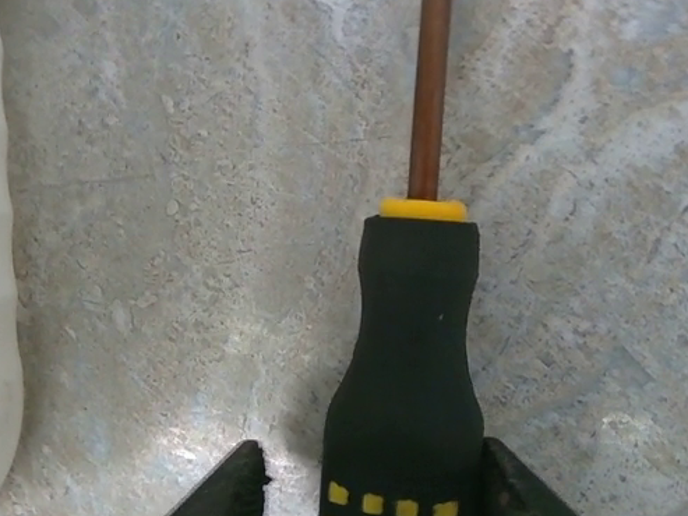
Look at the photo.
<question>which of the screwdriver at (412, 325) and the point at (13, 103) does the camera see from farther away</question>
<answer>The point at (13, 103) is farther.</answer>
